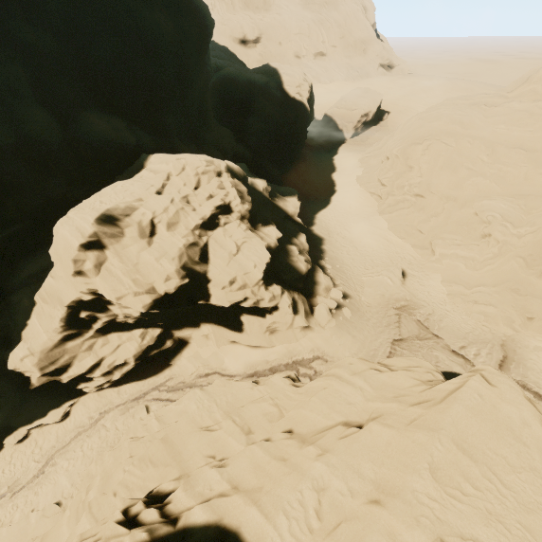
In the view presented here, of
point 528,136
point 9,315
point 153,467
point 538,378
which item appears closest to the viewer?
point 153,467

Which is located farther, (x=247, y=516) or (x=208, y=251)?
(x=208, y=251)

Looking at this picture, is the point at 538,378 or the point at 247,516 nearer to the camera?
the point at 247,516

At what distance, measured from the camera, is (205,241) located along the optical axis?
18412 mm

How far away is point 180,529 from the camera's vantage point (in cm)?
659

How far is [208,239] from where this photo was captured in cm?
1878

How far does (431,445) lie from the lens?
21.0 feet

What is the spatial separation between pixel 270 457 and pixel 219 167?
1745 cm

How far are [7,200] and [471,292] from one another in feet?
107

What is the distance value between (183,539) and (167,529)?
0.40 m

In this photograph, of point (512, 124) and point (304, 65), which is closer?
point (512, 124)

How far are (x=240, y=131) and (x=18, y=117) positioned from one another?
2479 cm

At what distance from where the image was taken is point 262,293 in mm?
18904

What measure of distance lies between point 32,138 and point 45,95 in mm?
5216

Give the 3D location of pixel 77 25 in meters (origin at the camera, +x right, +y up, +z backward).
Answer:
(-15.38, 19.57, -24.36)

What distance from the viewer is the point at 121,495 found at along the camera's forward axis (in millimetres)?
10318

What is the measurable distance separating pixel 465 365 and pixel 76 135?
31953 millimetres

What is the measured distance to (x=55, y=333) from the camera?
1695 cm

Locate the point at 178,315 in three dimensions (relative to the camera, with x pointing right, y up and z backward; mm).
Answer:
(-6302, -3001, -21021)

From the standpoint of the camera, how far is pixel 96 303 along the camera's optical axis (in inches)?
669

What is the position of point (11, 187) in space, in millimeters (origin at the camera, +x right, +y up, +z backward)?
(-15199, 4942, -18248)

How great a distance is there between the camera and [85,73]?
24.6 metres

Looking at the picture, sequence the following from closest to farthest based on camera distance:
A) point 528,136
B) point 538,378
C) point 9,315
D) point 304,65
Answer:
point 9,315 → point 538,378 → point 528,136 → point 304,65
